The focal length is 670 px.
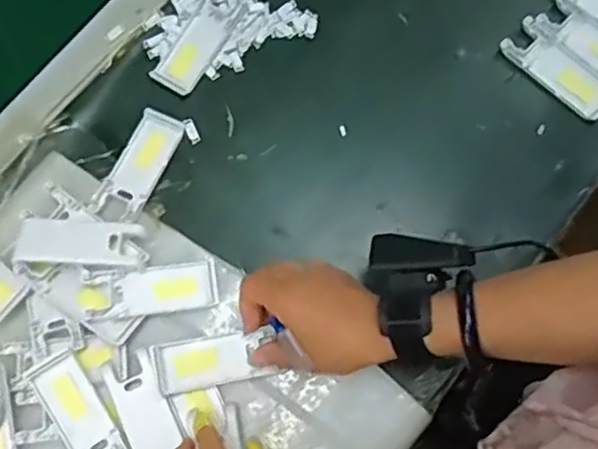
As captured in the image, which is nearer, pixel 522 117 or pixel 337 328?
pixel 337 328

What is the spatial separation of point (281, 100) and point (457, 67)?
0.527 feet

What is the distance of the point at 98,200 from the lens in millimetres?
566

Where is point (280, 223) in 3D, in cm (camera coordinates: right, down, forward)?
(-1.6, -0.1, 58.0)

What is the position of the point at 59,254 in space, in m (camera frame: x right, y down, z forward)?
(-0.190, 0.024, 0.531)

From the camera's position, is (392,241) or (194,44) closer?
(392,241)

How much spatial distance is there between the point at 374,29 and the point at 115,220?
0.286 meters

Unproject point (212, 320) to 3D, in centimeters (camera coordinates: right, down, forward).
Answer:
(-7.0, 7.8, 54.3)

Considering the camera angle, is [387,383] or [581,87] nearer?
[387,383]

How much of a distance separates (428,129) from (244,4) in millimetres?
202

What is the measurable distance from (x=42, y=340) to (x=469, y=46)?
445 mm

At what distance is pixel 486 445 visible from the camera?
0.432 metres

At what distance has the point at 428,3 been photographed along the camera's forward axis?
61.4 centimetres

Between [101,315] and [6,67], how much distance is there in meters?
0.453

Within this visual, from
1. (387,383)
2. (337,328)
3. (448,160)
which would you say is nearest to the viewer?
(337,328)

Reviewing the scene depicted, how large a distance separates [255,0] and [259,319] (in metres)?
0.297

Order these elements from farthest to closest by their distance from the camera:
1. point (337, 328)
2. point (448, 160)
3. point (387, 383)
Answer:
1. point (448, 160)
2. point (387, 383)
3. point (337, 328)

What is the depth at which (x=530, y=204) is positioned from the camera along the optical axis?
584 millimetres

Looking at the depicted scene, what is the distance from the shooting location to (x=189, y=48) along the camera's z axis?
1.991 feet

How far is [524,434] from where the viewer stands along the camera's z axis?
420mm

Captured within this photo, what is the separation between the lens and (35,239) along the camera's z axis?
53.0 cm

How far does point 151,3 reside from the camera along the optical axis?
0.615 meters

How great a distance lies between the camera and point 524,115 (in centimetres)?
59.3
